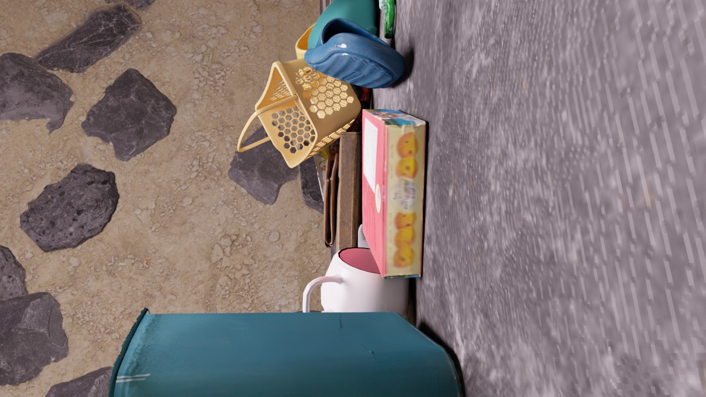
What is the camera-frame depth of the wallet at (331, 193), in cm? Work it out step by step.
Edges: (334, 153), (329, 247)
True size across the line of sight ≈ 14.6 cm
Size in the image = √((334 − 329)² + (247 − 153)²) = 94 px
Focal length ≈ 510 px
Depth = focal length × true size / size in the image = 510 × 14.6 / 94 = 79.2 cm
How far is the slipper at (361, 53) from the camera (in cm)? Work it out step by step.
Edges: (320, 35), (402, 76)
True size across the line of sight ≈ 10.1 cm
Size in the image = √((402 − 320)² + (76 − 35)²) = 92 px
Depth = focal length × true size / size in the image = 510 × 10.1 / 92 = 56.0 cm
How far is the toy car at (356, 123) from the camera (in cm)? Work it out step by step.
Edges: (354, 85), (334, 143)
True size across the line of sight ≈ 10.5 cm
Size in the image = √((354 − 334)² + (143 − 85)²) = 61 px
Depth = focal length × true size / size in the image = 510 × 10.5 / 61 = 87.8 cm
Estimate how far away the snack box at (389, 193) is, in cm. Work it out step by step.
Edges: (393, 110), (393, 278)
True size across the line of sight ≈ 16.7 cm
Size in the image = 278 − 110 = 168 px
Depth = focal length × true size / size in the image = 510 × 16.7 / 168 = 50.7 cm
